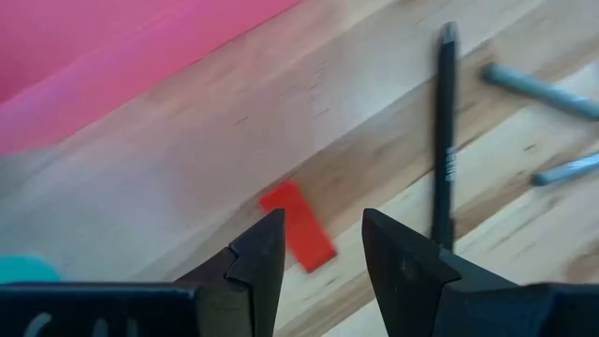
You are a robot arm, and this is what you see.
What is the current distance between the fingertips and the thin black pen at pixel [445, 140]? [millimetres] Answer in a sentence.
Answer:
The thin black pen at pixel [445, 140] sits 92 mm from the gripper's fingertips.
I'm aiming for the small flat red eraser at pixel [299, 226]: left or right from here? Answer in a sentence.
Answer:
Relative to the end effector, the small flat red eraser at pixel [299, 226] falls on the left.
how far do the fingers have to go forward to get to the small flat red eraser at pixel [299, 226]
[millimetres] Answer in a sentence.
Answer:
For the fingertips to be even with the small flat red eraser at pixel [299, 226], the arm must advance 46 mm.
